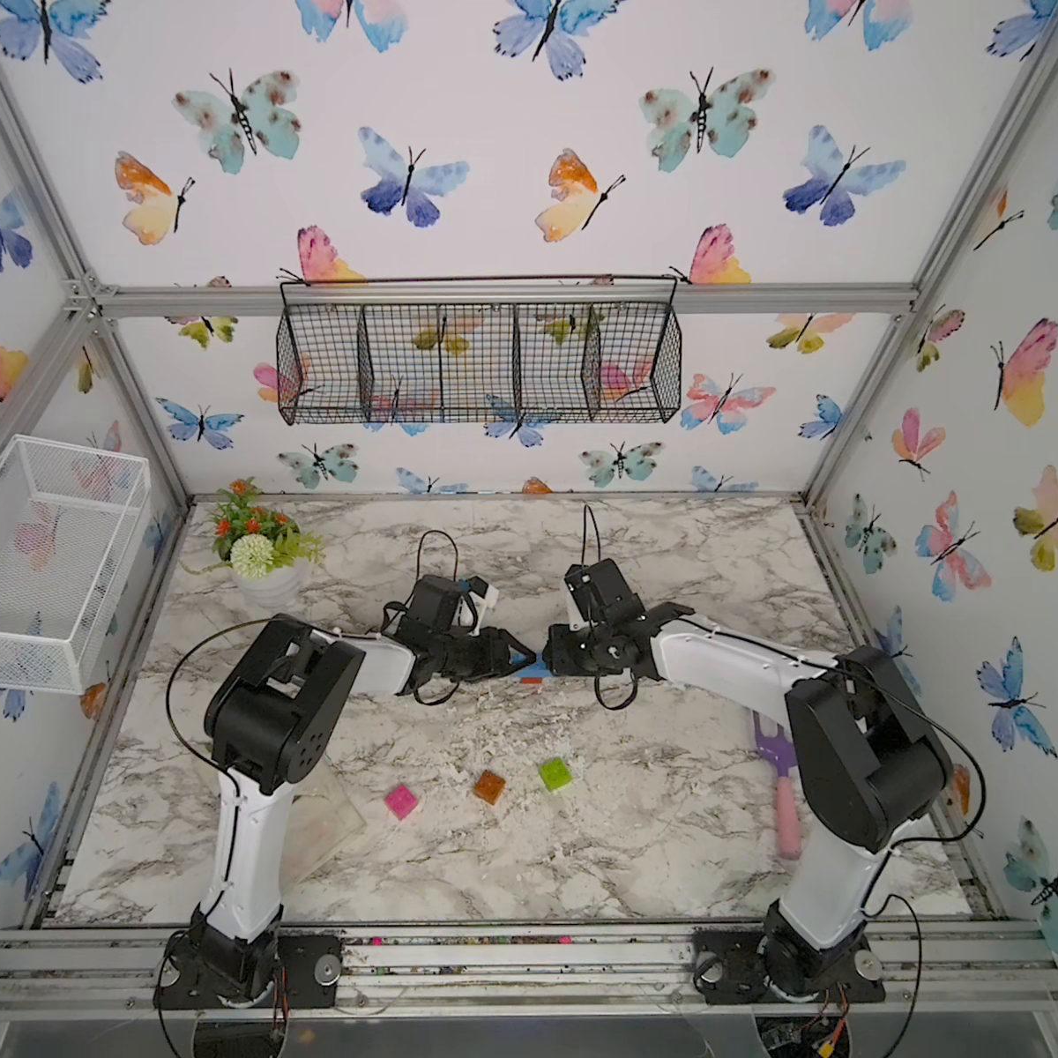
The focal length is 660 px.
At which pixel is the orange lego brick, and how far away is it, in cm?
(488, 786), 87.5 cm
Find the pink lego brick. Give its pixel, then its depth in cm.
(401, 801), 86.3 cm
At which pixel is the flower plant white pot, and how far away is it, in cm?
(264, 549), 93.9 cm
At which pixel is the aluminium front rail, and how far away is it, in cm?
(938, 973), 76.1 cm
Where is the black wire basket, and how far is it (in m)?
(475, 348), 0.991 m
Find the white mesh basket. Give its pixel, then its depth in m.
(42, 552), 0.894 m
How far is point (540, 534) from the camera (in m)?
1.187
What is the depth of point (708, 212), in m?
0.889
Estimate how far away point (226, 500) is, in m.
0.999
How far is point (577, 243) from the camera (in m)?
0.916
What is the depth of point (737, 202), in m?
0.876
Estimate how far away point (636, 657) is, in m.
0.701
